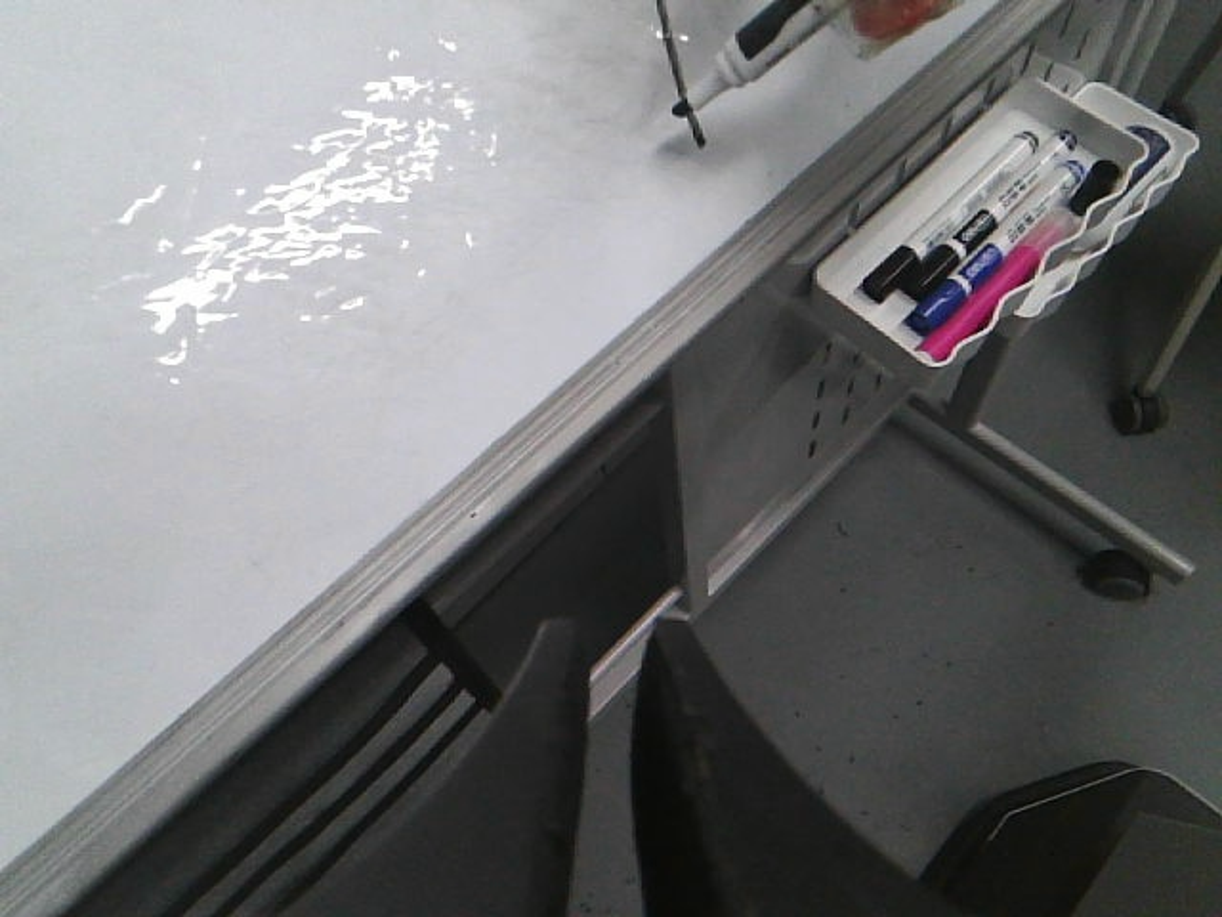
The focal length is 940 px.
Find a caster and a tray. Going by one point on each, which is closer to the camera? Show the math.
Caster: pixel (1117, 575), depth ≈ 105.6 cm
Tray: pixel (1039, 86), depth ≈ 54.1 cm
Compare the depths: 54.1 < 105.6
Closer to the camera: tray
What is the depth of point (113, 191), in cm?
23.8
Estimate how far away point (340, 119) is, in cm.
26.3
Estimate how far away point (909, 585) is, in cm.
110.9
